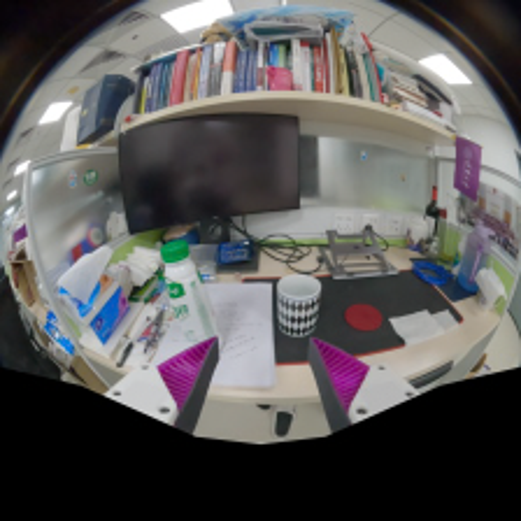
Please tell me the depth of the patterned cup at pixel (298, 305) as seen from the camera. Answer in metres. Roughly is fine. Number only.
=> 0.33
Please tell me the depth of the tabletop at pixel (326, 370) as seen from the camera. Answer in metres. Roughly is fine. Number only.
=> 0.10
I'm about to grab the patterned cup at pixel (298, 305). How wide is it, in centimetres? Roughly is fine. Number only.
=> 7
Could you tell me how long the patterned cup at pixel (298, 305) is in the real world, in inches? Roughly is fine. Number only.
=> 5
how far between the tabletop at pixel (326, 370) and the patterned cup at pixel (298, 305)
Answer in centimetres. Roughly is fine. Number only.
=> 24
